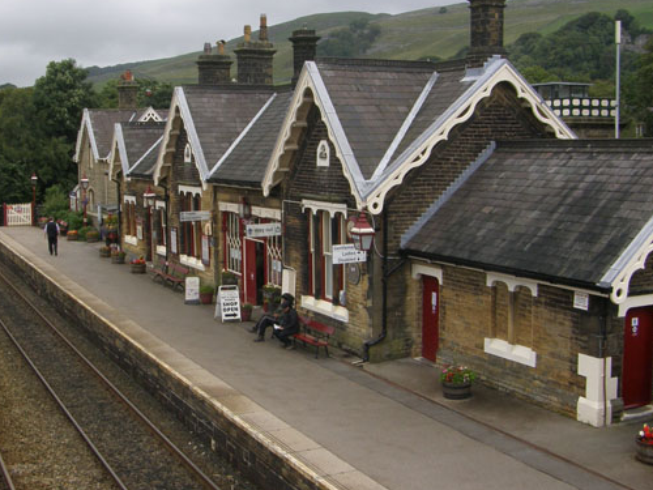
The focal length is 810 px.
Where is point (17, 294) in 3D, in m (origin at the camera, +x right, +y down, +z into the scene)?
(-10.37, 1.68, 26.55)

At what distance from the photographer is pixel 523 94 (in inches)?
652

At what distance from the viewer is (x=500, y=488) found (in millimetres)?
10130

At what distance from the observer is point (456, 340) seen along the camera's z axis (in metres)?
14.8

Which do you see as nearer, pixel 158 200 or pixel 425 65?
pixel 425 65

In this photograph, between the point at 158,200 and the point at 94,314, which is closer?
the point at 94,314

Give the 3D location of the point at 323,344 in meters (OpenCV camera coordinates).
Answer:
(-0.08, 1.99, 16.39)

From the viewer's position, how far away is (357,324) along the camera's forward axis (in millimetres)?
16107

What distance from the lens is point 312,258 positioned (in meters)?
17.6

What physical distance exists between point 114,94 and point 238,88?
5433 centimetres

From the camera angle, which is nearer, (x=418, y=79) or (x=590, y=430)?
(x=590, y=430)

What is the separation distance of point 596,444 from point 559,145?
225 inches

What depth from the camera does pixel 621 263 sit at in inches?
447

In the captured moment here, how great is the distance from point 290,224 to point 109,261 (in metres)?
14.5

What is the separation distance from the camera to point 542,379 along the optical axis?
42.7ft

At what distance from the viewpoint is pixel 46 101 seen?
1912 inches

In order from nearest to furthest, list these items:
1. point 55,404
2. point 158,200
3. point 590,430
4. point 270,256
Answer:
1. point 590,430
2. point 55,404
3. point 270,256
4. point 158,200

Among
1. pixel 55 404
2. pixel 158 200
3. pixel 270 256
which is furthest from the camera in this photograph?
pixel 158 200

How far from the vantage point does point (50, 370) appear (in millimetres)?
17614

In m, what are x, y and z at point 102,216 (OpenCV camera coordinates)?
(-10.88, -1.39, 38.54)

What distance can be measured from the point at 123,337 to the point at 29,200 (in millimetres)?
33879

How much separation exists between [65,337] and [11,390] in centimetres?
425

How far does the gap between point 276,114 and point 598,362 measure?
13.0 meters
